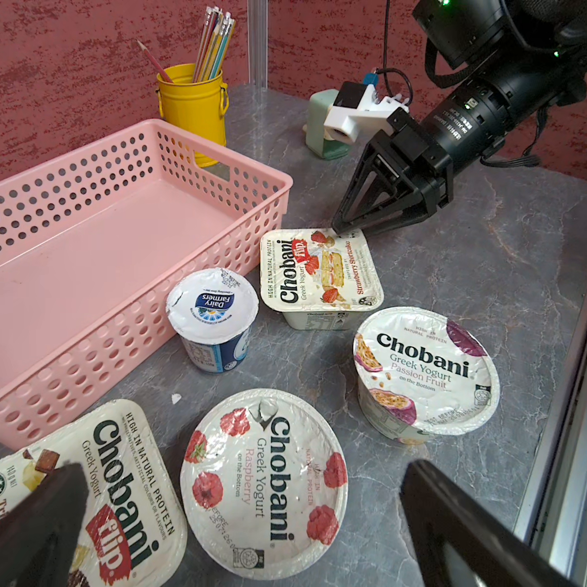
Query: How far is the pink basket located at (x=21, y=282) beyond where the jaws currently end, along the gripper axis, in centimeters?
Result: 27.7 cm
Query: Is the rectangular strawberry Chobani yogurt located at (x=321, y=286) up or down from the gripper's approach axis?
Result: down
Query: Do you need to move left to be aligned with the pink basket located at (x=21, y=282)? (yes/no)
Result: yes
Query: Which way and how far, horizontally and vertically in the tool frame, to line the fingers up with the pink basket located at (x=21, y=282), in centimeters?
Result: left by 25.4 cm, down by 7.4 cm
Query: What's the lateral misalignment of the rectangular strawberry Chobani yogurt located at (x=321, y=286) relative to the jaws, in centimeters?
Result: right by 7.2 cm
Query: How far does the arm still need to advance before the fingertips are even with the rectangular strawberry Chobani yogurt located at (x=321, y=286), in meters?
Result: 0.215 m
